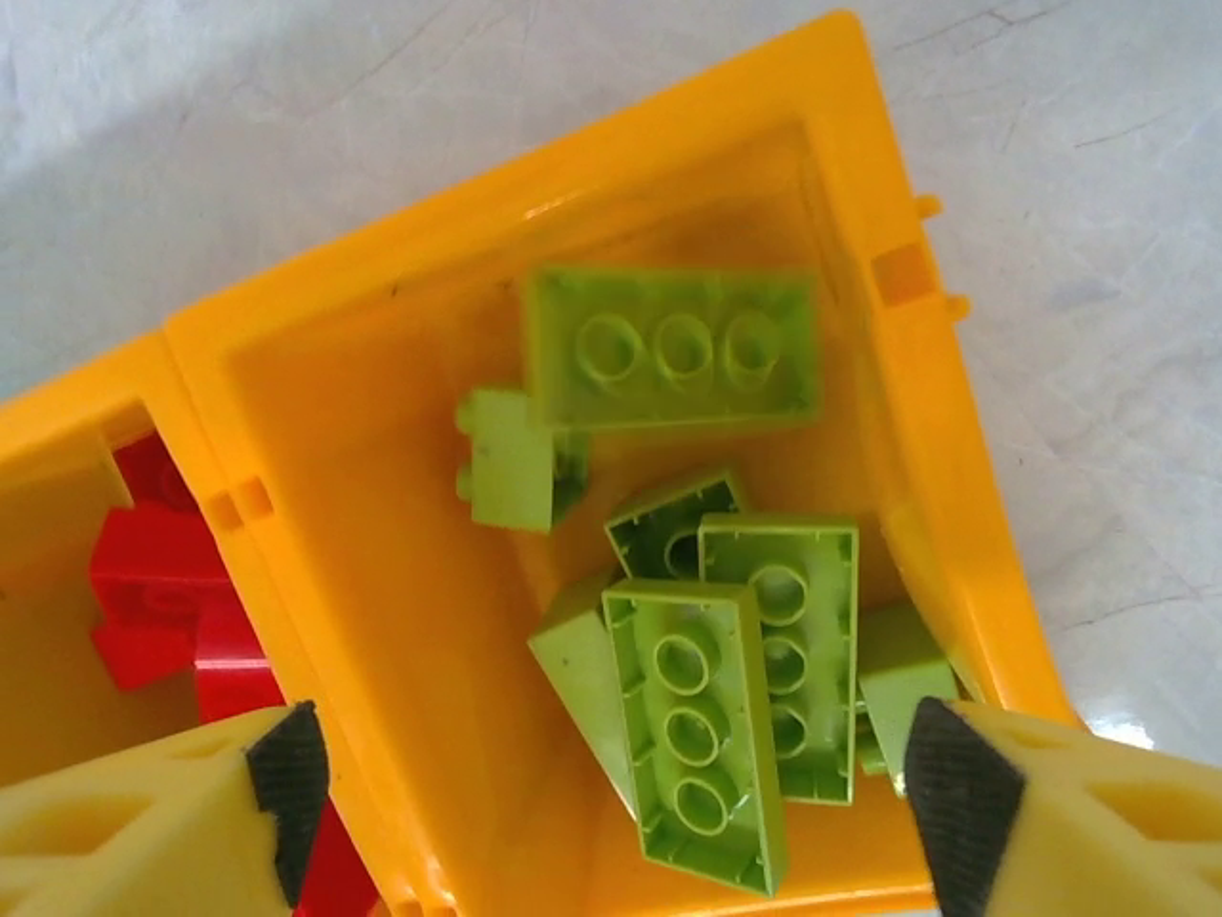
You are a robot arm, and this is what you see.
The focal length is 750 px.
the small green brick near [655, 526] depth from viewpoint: 17 cm
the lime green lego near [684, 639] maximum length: 6 cm
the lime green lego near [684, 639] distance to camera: 15 cm
